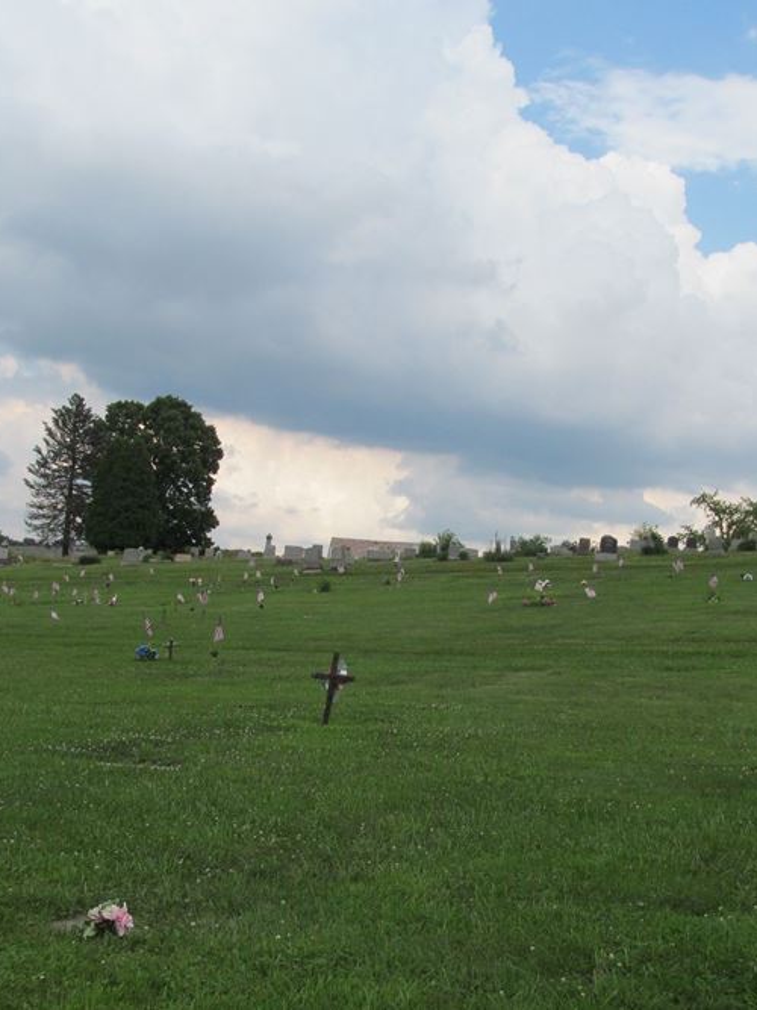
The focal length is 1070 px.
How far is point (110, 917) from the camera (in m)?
6.47
